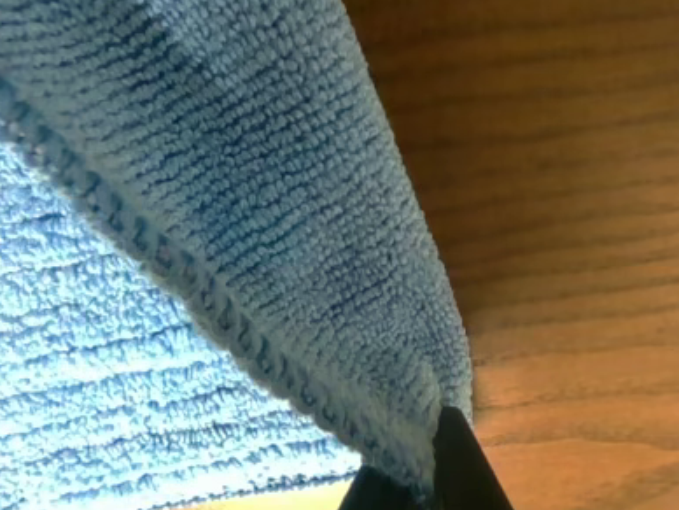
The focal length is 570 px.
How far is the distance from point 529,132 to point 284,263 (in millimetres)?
44

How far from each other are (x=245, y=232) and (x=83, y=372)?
0.04m

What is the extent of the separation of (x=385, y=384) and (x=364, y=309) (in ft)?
0.04

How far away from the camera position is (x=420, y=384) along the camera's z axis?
0.302 ft

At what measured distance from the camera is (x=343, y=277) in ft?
0.29

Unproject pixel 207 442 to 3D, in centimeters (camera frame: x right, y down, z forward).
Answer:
(-2.3, 3.3, 10.4)

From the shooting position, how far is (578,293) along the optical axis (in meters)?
0.10

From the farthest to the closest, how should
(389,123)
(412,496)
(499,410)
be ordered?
1. (499,410)
2. (389,123)
3. (412,496)

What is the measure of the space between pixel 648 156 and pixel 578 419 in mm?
55

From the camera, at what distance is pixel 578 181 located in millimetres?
90

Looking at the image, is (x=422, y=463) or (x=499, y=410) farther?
(x=499, y=410)

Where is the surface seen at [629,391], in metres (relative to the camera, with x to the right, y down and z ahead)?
(0.058, 0.028, 0.108)

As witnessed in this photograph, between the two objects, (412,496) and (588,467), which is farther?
(588,467)

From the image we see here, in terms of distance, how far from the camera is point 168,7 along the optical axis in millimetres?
77

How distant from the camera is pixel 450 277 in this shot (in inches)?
3.89

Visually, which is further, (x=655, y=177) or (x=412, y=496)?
(x=655, y=177)

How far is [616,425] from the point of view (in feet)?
0.37

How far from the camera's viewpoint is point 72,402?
0.335 ft

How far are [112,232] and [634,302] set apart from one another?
0.291ft

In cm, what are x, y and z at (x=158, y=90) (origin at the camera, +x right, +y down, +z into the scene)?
(-2.4, -2.2, 8.0)

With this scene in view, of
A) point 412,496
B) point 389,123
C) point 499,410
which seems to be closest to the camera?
point 412,496

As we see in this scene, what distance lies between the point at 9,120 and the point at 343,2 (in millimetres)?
47

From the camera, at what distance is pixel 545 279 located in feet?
0.32
